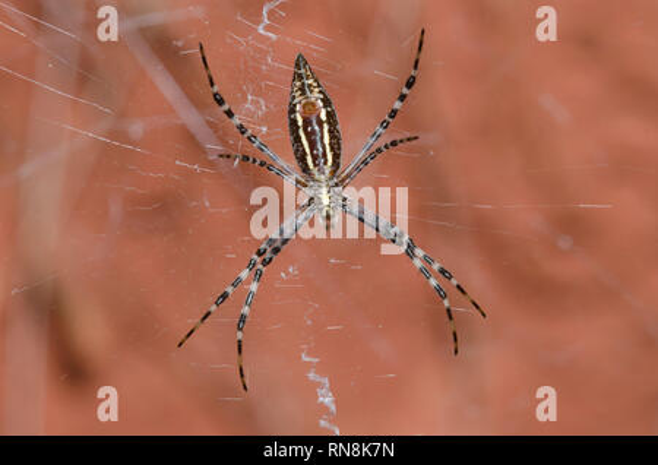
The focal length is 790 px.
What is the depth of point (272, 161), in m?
0.112
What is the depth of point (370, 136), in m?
0.112
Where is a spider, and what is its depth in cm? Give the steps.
Pixel: (319, 184)
Opposite edges: (246, 389), (301, 56)
Apparent size = √((301 - 246)² + (389 - 56)²) = 338 px
Physical size ≈ 4.6 cm
Depth = focal length × physical size / apparent size = 790 × 4.6 / 338 = 10.8 cm
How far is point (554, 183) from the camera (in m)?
0.108
